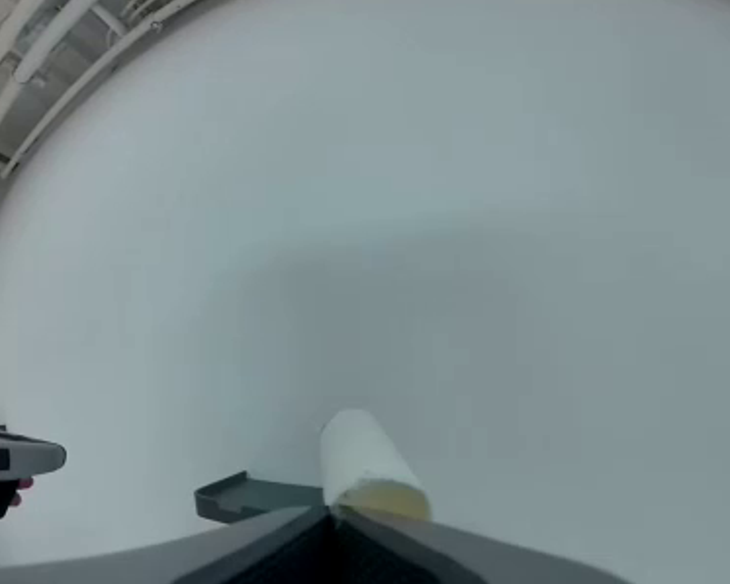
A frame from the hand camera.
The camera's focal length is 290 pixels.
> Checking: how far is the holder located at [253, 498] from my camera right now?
8.6 inches
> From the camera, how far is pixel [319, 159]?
15.2 inches
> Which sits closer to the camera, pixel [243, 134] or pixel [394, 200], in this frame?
pixel [394, 200]
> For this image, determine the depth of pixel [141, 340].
14.5 inches
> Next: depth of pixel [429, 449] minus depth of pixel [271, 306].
-3.3 inches
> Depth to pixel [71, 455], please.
13.5 inches
